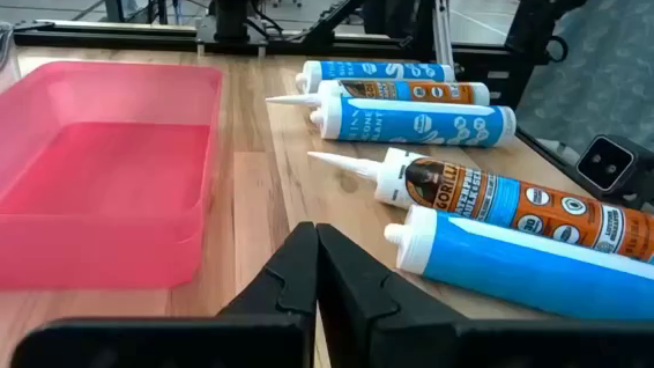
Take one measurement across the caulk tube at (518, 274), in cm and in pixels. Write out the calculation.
Actual span ~ 4.8 cm
Edges: (512, 301), (529, 234)
Span in pixels = sqrt((529 - 512)**2 + (301 - 234)**2) = 69 px
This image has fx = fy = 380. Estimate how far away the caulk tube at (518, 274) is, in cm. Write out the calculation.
Distance = focal length * actual span / span in pixels = 380 * 4.8 / 69 = 26.4 cm
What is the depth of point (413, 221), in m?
0.264
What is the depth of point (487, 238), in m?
0.256
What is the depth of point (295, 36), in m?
0.699
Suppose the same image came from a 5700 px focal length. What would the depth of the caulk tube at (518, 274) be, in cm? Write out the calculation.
Distance = focal length * actual span / span in pixels = 5700 * 4.8 / 69 = 396.5 cm
